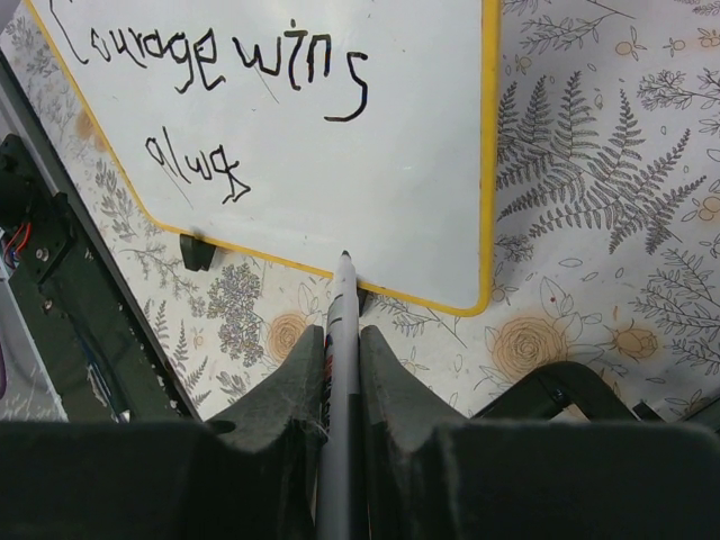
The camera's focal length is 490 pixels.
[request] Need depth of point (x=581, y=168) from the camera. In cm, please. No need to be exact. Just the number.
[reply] 29
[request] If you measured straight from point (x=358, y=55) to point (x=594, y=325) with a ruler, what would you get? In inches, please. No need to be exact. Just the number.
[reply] 8
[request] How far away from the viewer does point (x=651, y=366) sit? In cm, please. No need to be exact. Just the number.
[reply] 26
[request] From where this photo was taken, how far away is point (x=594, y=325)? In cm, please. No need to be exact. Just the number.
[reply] 28
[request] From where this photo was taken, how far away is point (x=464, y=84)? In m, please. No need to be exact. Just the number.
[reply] 0.19
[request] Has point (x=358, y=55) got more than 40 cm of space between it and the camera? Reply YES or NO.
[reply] NO
